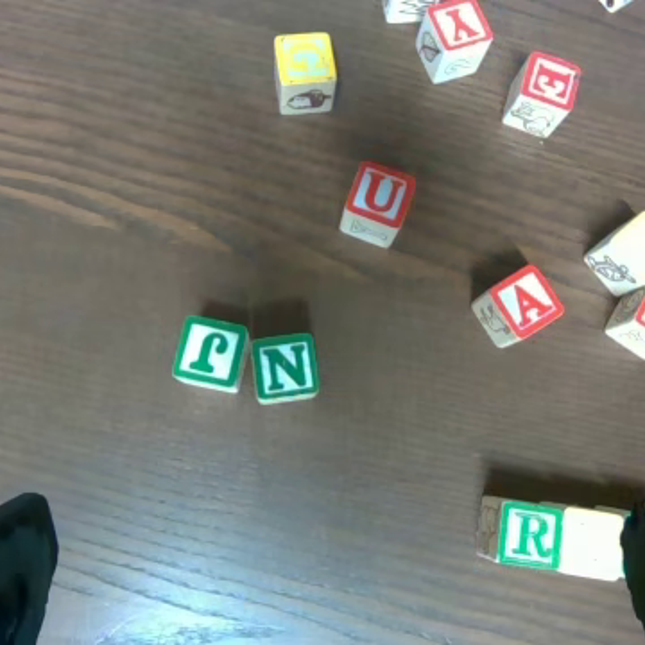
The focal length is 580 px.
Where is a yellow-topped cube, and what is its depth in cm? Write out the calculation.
Pixel: (303, 63)
Edge pixels: (276, 75), (335, 71)
Size in the image = √((335 - 276)² + (75 - 71)²) = 59 px
Actual size ≈ 3.1 cm
Depth = focal length × actual size / size in the image = 580 × 3.1 / 59 = 30.5 cm
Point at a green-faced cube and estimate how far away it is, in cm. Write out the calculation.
Pixel: (212, 343)
Edge pixels: (179, 347), (244, 361)
Size in the image = √((244 - 179)² + (361 - 347)²) = 66 px
Actual size ≈ 3.1 cm
Depth = focal length × actual size / size in the image = 580 × 3.1 / 66 = 27.2 cm
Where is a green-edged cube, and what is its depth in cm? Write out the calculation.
Pixel: (522, 527)
Edge pixels: (478, 527), (562, 539)
Size in the image = √((562 - 478)² + (539 - 527)²) = 85 px
Actual size ≈ 3.9 cm
Depth = focal length × actual size / size in the image = 580 × 3.9 / 85 = 26.6 cm
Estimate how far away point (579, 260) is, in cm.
33.1
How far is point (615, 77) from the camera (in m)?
0.358
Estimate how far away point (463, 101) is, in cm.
34.5
